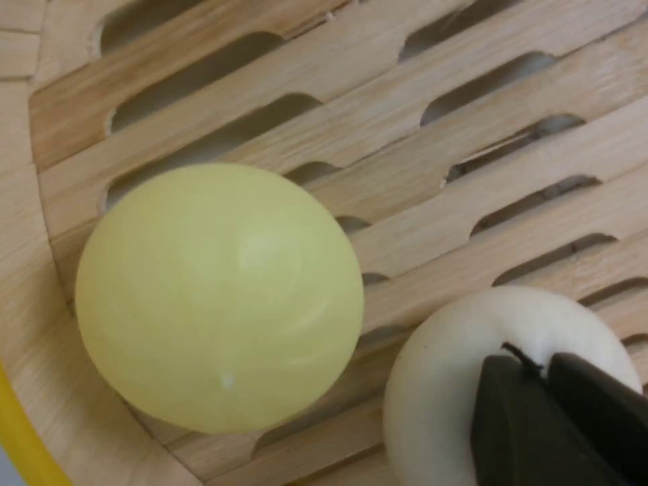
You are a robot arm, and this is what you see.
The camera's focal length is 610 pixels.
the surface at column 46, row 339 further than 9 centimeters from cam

yes

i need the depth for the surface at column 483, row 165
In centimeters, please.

about 13.5 centimeters

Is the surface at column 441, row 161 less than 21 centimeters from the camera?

yes

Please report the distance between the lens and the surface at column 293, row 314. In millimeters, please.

about 109 millimeters

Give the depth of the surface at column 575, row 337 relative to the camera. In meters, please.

about 0.119 meters

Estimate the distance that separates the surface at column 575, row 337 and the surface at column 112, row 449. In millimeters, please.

about 96 millimeters

